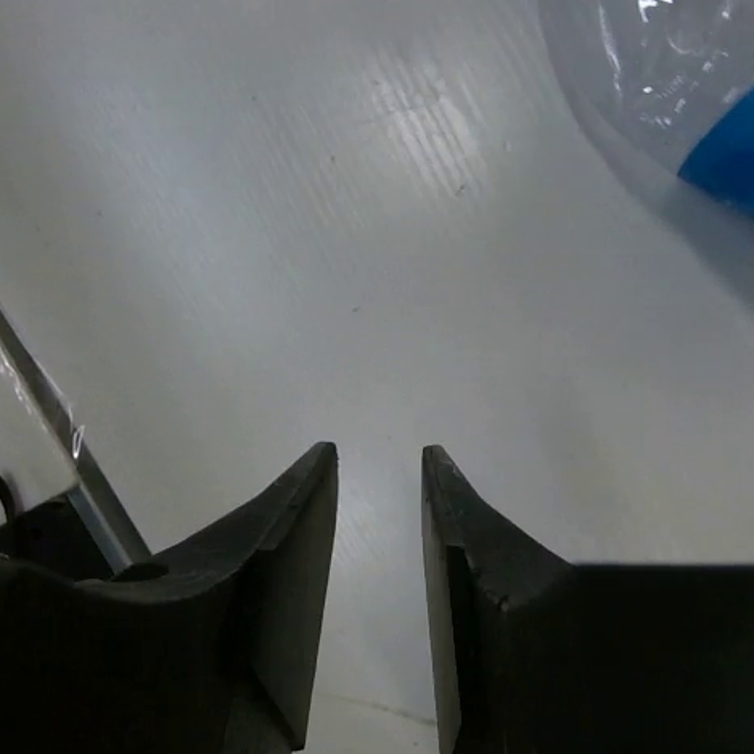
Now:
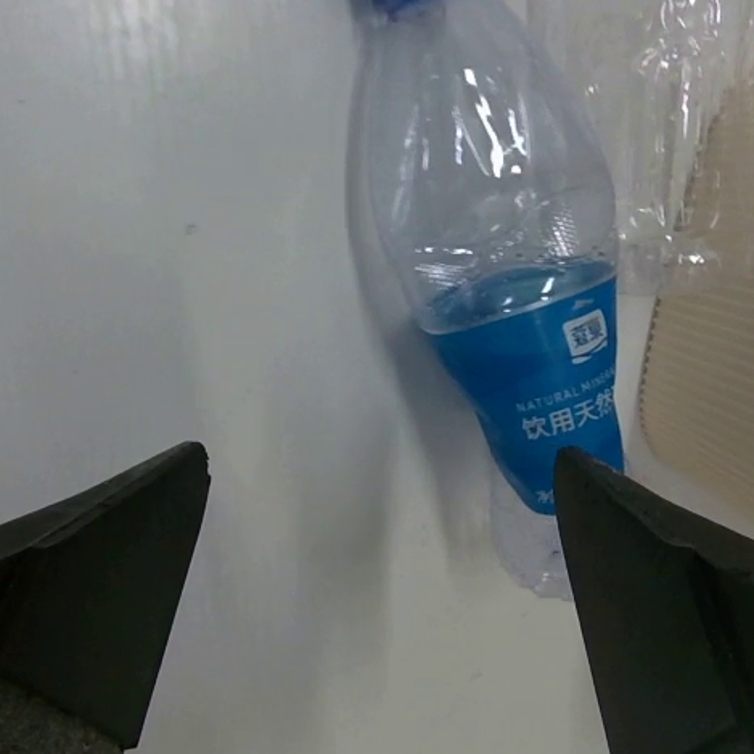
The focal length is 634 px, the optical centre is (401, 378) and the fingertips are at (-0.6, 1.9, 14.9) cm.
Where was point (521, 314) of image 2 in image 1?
[748, 94]
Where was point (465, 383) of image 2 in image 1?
[733, 195]
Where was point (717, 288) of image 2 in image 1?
out of view
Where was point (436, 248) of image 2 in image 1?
[652, 93]
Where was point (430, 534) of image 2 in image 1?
out of view
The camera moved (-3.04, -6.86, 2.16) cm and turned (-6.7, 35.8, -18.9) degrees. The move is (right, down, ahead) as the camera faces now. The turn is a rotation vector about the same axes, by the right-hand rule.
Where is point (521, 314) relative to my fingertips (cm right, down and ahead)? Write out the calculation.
Match in image 1: (748, 94)
Lens distortion: small
Without the rotation = (748, 94) rotated by (6.7, -35.8, 18.9) degrees = (408, 107)
Shift in y = 107 - 314 = -207 px
Pixels from centre = 107 - 378 = -271 px
Depth = (focal length * move down - pixels from centre * move ahead) / shift = (634 * (-6.86) - (-271) * 2.16) / (-207) = (-4349.24 - (-585.36)) / (-207) = -3763.88 / (-207) = 18.2 cm
Right of the camera = (x - centre x) * depth / focal length = (521 - 401) * 18.2 / 634 = 3.4 cm
Down from the camera = (y - centre y) * depth / focal length = (314 - 378) * 18.2 / 634 = -1.8 cm
From the fingertips = (right, down, depth) - fingertips = (3.4, -1.8, 18.2) - (-0.6, 1.9, 14.9) = (4.0, -3.7, 3.3) cm
Is that point where the fingertips would close? no
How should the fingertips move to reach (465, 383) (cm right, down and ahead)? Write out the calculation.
Match in image 1: (733, 195)
Lens distortion: small
Without the rotation = (733, 195) rotated by (6.7, -35.8, 18.9) degrees = (368, 186)
Shift in y = 186 - 383 = -197 px
Pixels from centre = 186 - 378 = -192 px
Depth = (focal length * move down - pixels from centre * move ahead) / shift = (634 * (-6.86) - (-192) * 2.16) / (-197) = (-4349.24 - (-414.72)) / (-197) = -3934.52 / (-197) = 20.0 cm
Right of the camera = (x - centre x) * depth / focal length = (465 - 401) * 20.0 / 634 = 2.0 cm
Down from the camera = (y - centre y) * depth / focal length = (383 - 378) * 20.0 / 634 = 0.2 cm
From the fingertips = (right, down, depth) - fingertips = (2.0, 0.2, 20.0) - (-0.6, 1.9, 14.9) = (2.6, -1.7, 5.1) cm
Is that point where the fingertips would close? no
